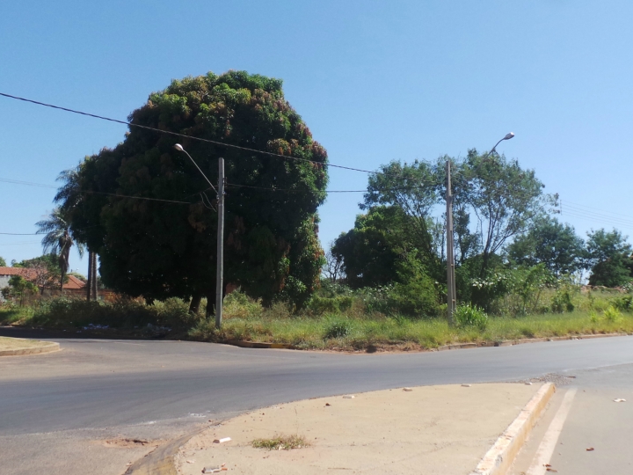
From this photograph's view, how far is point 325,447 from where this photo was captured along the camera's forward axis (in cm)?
602

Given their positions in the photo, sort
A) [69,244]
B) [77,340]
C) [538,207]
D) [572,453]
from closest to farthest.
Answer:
[572,453] < [77,340] < [538,207] < [69,244]

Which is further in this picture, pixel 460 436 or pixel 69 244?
pixel 69 244

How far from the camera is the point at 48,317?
32.2m

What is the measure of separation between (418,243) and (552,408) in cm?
2964

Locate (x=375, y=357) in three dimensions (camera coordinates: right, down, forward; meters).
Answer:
(1.71, 3.45, 17.19)

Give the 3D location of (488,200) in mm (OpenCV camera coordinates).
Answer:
(10617, -2255, 36520)

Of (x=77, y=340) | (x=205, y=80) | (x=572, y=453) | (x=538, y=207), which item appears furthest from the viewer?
(x=538, y=207)

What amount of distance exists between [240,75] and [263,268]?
9.77m

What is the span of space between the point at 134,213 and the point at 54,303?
10459 mm

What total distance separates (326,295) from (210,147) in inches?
763

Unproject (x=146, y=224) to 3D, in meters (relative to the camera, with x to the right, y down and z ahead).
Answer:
(-7.40, -0.56, 26.68)

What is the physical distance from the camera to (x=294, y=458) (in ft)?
18.2

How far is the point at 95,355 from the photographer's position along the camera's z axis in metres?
17.4

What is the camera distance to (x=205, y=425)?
7.91m

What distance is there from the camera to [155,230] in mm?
26691

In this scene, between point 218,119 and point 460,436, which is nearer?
point 460,436

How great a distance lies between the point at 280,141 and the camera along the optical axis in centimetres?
2730

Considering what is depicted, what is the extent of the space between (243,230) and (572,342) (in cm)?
1449

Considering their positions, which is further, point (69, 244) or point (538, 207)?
point (69, 244)

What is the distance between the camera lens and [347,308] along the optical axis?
1323 inches

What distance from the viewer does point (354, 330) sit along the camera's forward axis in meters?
21.3

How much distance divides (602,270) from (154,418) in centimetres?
7072
